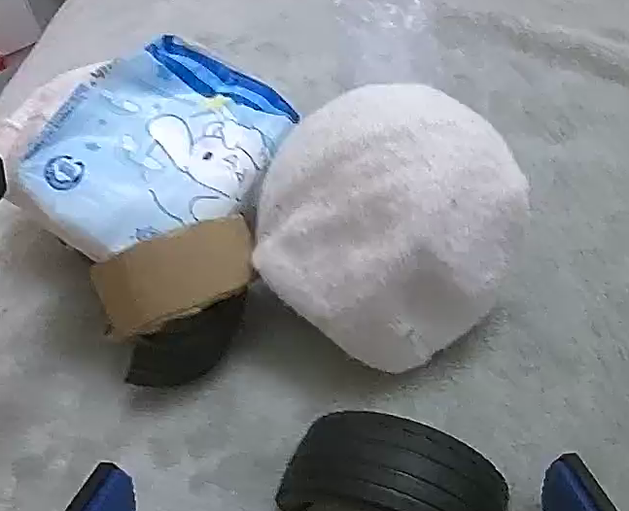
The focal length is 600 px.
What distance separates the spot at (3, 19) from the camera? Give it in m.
1.456
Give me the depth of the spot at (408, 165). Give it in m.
0.127
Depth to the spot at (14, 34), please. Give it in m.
1.493
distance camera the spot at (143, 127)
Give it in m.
0.161
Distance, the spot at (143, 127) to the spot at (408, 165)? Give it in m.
0.078
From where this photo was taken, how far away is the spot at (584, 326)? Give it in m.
0.146
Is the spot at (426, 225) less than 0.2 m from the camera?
Yes
